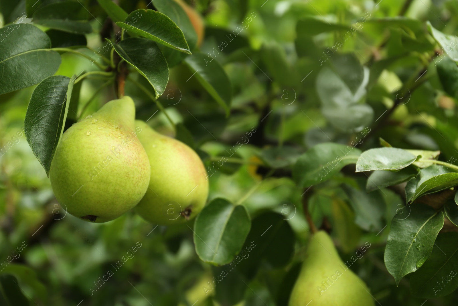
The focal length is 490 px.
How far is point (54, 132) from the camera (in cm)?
35.0
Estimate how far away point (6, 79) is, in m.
0.36
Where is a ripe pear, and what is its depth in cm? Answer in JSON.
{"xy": [100, 164], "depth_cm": 33.5}
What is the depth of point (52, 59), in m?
0.38
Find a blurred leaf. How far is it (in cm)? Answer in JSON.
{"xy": [47, 116], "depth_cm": 35.1}
